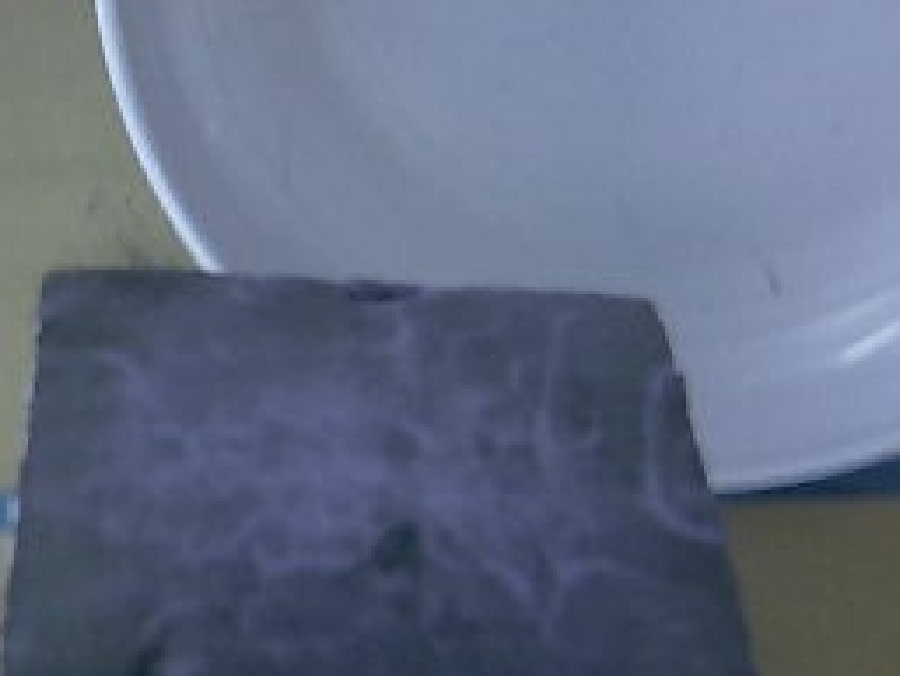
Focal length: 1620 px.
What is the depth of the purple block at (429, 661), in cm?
11.4
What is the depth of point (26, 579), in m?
0.118
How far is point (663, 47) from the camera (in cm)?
28.2
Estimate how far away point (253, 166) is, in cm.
27.8
